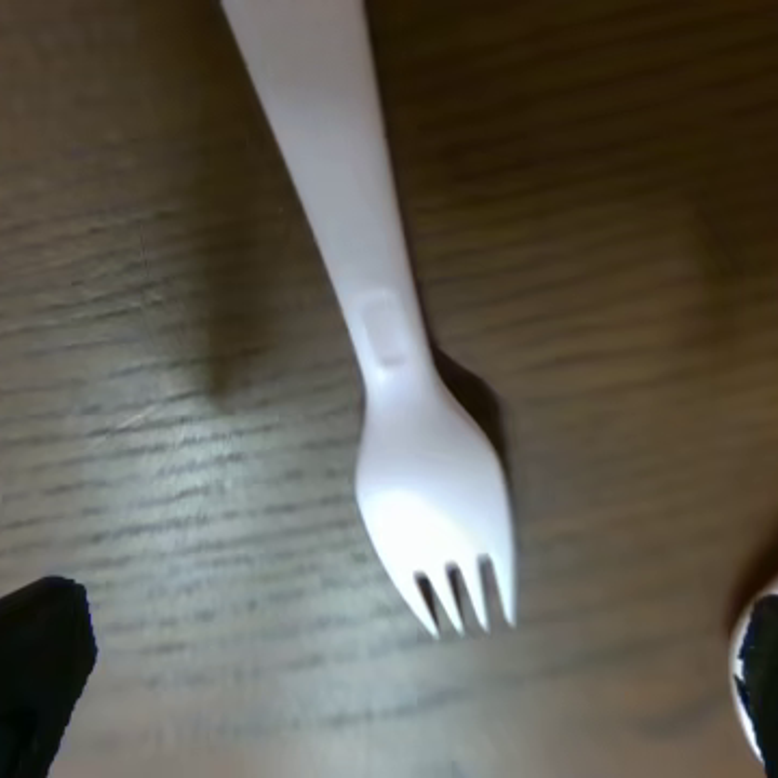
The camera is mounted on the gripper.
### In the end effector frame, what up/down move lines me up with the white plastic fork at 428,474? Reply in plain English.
According to the wrist camera, the white plastic fork at 428,474 sits relative to the claw's center line at 3 millimeters up.

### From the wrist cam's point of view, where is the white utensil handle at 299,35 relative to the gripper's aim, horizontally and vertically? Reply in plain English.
To face the white utensil handle at 299,35 head-on, the hand should translate 17 millimeters to the left and 76 millimeters up.

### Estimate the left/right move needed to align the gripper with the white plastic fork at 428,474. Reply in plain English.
Lining my fingers up with the white plastic fork at 428,474 takes a sideways move of 3 millimeters to the right.

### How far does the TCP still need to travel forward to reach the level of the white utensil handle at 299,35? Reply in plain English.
The forward distance from the fingertips along the tool axis to the white utensil handle at 299,35 is 48 millimeters.

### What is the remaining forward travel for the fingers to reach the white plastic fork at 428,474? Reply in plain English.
The forward offset of the white plastic fork at 428,474 from the gripper's fingertips along the gripper's pointing direction is 38 millimeters.

